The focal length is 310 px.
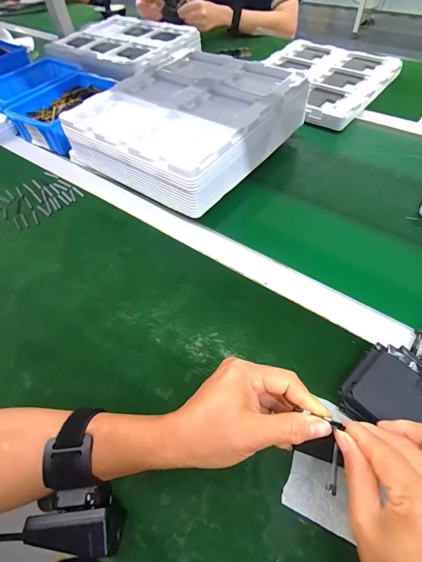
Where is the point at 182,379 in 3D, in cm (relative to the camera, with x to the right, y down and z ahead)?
(-3.0, 10.4, 32.4)

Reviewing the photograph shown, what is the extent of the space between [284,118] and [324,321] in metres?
0.334

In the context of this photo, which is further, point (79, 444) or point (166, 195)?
point (166, 195)

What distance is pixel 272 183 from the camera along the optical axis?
1.718 ft

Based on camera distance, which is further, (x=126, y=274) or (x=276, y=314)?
(x=126, y=274)

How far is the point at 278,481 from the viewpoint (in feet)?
0.879

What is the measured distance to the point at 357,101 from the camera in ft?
1.962

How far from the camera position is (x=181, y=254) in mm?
426

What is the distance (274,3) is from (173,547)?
46.55 inches

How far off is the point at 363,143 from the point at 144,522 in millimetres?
628

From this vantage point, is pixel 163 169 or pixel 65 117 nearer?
pixel 163 169

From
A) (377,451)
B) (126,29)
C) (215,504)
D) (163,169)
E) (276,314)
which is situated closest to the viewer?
(377,451)

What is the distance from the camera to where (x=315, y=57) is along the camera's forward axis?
0.723 m

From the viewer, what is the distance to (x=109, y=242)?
444 millimetres

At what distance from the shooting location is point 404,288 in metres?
0.468

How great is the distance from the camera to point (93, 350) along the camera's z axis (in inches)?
13.69

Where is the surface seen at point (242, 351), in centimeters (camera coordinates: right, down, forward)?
(3.5, 7.8, 34.0)

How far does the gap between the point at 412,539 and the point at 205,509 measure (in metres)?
0.156

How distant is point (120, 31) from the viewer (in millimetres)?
814

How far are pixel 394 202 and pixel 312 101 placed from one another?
290 millimetres

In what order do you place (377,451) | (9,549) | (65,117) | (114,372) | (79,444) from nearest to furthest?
(377,451) < (79,444) < (114,372) < (65,117) < (9,549)

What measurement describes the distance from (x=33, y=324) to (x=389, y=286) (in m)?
0.504

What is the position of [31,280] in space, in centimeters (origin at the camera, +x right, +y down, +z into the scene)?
(-24.0, 0.0, 41.2)
